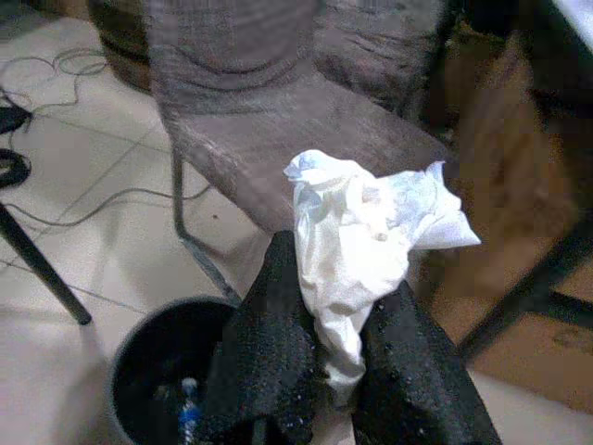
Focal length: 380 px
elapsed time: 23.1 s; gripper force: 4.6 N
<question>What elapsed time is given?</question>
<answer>The elapsed time is 23.1 s.</answer>
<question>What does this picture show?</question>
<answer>A black gripper holds a crumpled white tissue in front of a greyish-brown chair, with a dark round bin on the pale tiled floor.</answer>
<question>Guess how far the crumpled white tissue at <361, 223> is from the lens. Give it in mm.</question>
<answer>65 mm</answer>
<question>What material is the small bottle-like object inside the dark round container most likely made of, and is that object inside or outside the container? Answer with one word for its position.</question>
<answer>Inside</answer>
